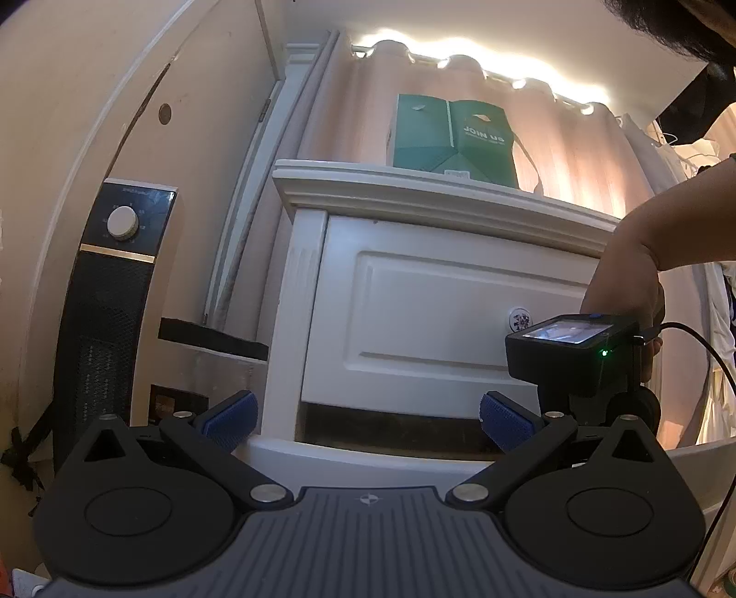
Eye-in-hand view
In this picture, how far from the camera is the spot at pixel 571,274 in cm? around 33.7 centimeters
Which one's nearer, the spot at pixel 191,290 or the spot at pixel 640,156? the spot at pixel 191,290
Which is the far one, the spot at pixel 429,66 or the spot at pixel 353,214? the spot at pixel 429,66
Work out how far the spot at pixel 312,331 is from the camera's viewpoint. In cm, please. around 32.1 centimeters
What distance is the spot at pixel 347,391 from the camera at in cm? around 31.0 centimeters
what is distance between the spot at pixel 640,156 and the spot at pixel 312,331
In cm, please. around 135.2 centimeters
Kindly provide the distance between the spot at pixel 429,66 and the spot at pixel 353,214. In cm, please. around 106.4 centimeters
